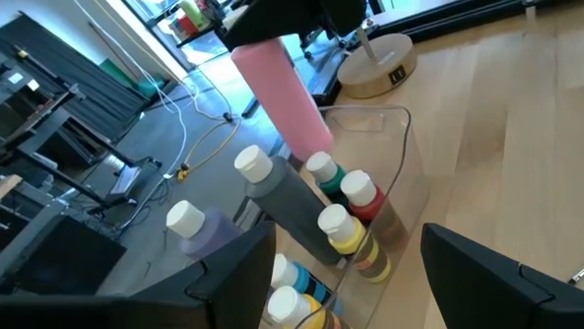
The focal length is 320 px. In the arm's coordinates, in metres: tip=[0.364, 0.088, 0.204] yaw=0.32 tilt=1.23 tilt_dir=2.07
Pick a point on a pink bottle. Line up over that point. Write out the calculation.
Pink bottle: at (286, 94)
Going straight down, the gripper lands: below the picture
Gap right in the picture ≈ -0.060 m
Gap up in the picture ≈ 0.210 m
Picture right, in the arm's axes = (cos(yaw), sin(yaw)) = (cos(0.32), sin(0.32)) = (0.949, 0.315)
Picture up, in the arm's axes = (-sin(yaw), cos(yaw)) = (-0.315, 0.949)
Move = gap right × picture right + gap up × picture up = -0.060 × (0.949, 0.315) + 0.210 × (-0.315, 0.949) = (-0.123, 0.180) m
Target = tip + move = (0.364, 0.088) + (-0.123, 0.180) = (0.241, 0.268) m
Length of the move = √((-0.123)² + 0.180²) = 0.218 m
Already lined up (within 0.02 m)? 0.218 ≥ 0.02, so no
